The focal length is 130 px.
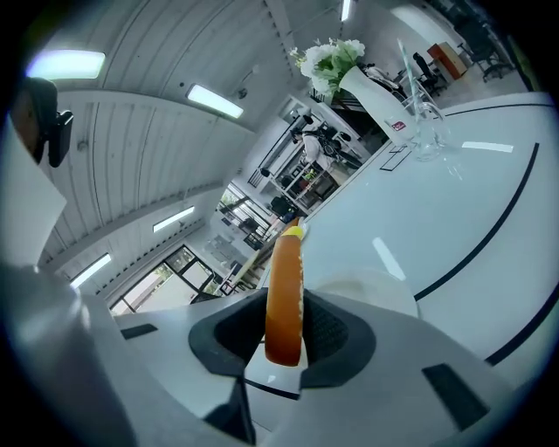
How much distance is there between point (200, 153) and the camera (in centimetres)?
227.5

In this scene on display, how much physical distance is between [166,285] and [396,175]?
16.095ft

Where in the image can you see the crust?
(285, 288)

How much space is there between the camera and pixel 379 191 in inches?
9.45

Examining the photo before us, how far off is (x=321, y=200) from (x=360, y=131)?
452.3 centimetres

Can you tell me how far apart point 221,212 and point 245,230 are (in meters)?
1.28

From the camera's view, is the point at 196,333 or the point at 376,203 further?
the point at 376,203

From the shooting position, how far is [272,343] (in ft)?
0.24

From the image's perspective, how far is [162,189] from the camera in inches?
79.23

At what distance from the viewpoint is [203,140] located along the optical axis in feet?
6.85

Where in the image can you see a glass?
[425,131]

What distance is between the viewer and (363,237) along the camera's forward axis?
0.20 m

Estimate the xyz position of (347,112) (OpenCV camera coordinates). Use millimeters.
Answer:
(2964, -5111, 4546)

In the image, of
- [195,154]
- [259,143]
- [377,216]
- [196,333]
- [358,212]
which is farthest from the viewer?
[259,143]

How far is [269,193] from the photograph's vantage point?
759.7 cm

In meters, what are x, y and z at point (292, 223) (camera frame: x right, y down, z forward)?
(0.251, -0.029, 3.227)

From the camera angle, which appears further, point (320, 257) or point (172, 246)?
point (172, 246)

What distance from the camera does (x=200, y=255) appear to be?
12.866ft

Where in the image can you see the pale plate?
(376, 285)

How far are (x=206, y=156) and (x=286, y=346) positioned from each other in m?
3.38
